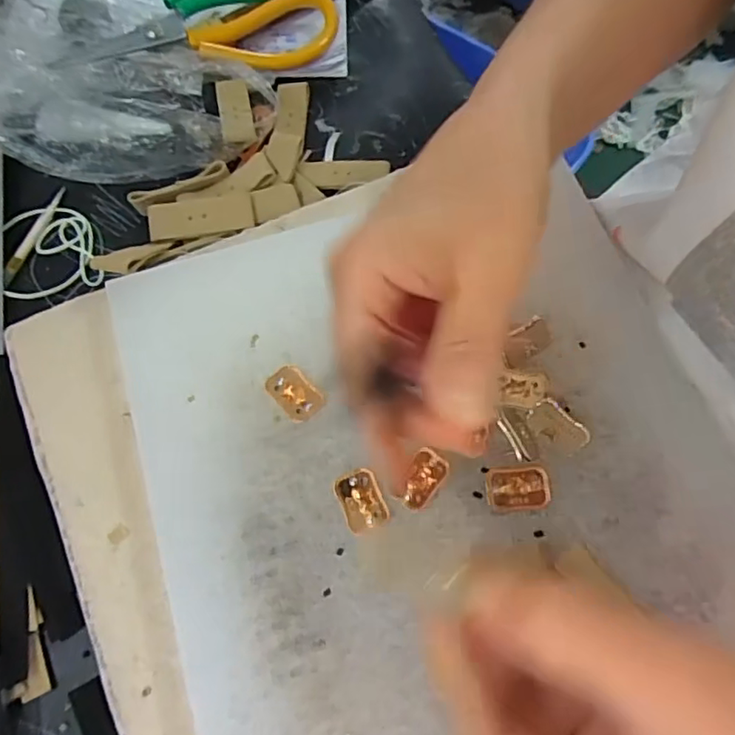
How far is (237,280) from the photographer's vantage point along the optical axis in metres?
0.295

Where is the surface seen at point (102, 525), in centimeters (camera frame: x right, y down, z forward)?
(-12.5, 7.4, 27.4)

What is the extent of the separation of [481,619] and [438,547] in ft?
0.306

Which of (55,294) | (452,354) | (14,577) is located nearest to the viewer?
(452,354)

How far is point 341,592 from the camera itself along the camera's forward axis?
0.243 m

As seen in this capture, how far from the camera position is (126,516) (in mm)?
277

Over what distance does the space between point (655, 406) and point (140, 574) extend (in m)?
0.249

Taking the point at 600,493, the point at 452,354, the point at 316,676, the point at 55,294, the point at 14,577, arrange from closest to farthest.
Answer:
the point at 452,354 → the point at 316,676 → the point at 600,493 → the point at 14,577 → the point at 55,294

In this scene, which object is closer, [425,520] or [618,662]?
[618,662]

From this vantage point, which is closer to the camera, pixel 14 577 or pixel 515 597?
pixel 515 597

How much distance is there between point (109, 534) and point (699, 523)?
0.268 metres

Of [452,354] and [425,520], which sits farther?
[425,520]

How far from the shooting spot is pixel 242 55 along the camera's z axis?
14.88 inches

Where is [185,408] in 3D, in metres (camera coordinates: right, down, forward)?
(-0.085, 0.019, 0.271)

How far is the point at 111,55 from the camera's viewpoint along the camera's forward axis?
0.365 m

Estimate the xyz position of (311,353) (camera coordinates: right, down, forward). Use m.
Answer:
(-0.027, -0.007, 0.282)

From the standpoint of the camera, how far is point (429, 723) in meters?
0.224

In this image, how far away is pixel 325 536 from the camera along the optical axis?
25.2cm

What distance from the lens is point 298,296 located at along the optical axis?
0.292 metres

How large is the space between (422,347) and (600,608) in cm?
9.2

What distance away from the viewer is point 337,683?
230 mm

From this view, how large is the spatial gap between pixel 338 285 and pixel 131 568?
170 mm

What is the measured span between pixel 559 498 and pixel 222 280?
19.2cm
